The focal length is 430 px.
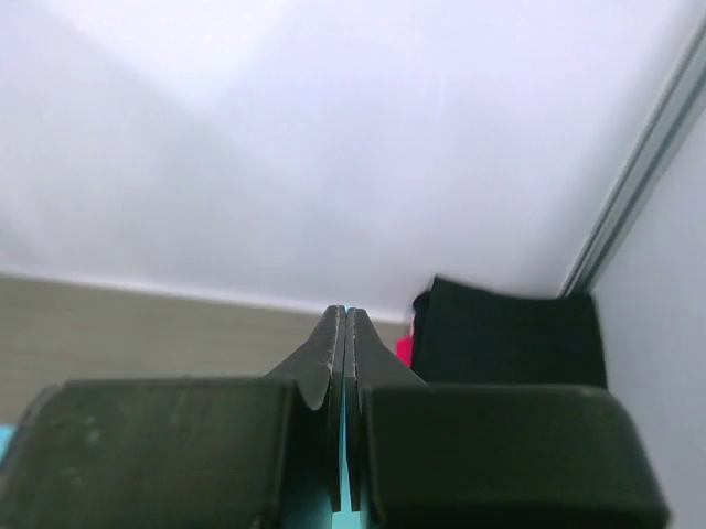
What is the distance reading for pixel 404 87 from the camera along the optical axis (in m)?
0.503

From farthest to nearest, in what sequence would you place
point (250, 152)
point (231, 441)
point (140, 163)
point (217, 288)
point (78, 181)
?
point (217, 288) → point (78, 181) → point (140, 163) → point (250, 152) → point (231, 441)

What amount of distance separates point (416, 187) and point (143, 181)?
1.388ft

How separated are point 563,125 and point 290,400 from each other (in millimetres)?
556

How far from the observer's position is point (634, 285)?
1.778 ft

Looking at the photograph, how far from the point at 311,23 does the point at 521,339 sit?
515 mm

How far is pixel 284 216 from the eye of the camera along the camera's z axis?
67.7 centimetres

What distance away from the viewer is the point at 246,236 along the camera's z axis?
72.4cm

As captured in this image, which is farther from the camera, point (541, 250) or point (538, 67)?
point (541, 250)

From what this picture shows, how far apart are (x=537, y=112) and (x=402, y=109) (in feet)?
0.517

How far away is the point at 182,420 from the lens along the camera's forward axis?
0.033 m

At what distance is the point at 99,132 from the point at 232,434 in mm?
722

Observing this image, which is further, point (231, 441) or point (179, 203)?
point (179, 203)

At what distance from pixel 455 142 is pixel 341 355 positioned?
19.45 inches

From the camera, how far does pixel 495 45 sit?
45.4 centimetres

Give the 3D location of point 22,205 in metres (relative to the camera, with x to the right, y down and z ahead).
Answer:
(-0.594, -0.105, 0.765)

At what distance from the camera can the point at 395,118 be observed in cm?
53.1

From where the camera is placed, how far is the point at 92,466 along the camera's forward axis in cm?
3.1

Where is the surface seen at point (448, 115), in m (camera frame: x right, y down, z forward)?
(0.113, -0.179, 0.518)

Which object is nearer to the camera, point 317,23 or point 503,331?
point 317,23

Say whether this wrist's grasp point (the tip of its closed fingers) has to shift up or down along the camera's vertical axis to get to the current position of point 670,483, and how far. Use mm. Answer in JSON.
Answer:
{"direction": "down", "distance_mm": 204}

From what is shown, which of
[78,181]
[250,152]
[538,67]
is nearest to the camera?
[538,67]

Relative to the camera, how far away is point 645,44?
432mm

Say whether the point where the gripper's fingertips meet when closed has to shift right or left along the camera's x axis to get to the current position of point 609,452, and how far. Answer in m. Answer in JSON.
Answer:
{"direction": "right", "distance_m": 0.022}

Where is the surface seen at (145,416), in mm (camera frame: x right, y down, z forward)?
(-16, 12, 33)

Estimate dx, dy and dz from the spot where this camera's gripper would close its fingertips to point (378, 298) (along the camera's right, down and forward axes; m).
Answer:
(0.047, 0.044, 0.636)

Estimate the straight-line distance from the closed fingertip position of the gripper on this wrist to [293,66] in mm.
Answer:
441
